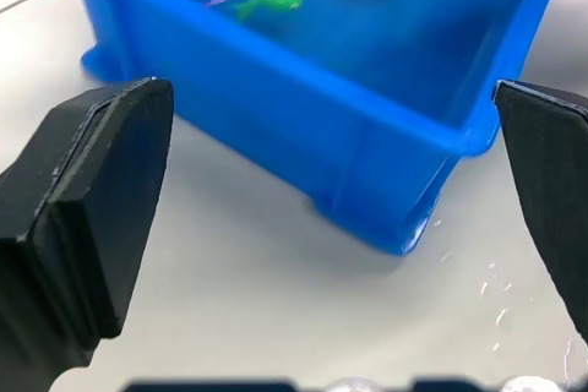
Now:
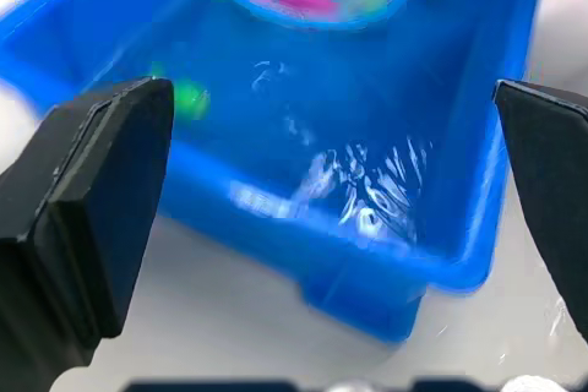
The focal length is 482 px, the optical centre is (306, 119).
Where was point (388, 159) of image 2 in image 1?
moved
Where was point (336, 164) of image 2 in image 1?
moved
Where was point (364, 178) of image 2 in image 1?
moved
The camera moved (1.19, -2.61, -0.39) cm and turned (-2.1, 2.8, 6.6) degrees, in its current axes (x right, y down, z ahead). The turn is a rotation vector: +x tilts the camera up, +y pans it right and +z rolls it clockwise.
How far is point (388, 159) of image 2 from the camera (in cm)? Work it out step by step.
Same point in image 1: it moved, so can't triangulate
Depth by eye ≈ 22.5 cm
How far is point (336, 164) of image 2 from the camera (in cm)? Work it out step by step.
Same point in image 1: it moved, so can't triangulate
Depth by eye ≈ 22.1 cm
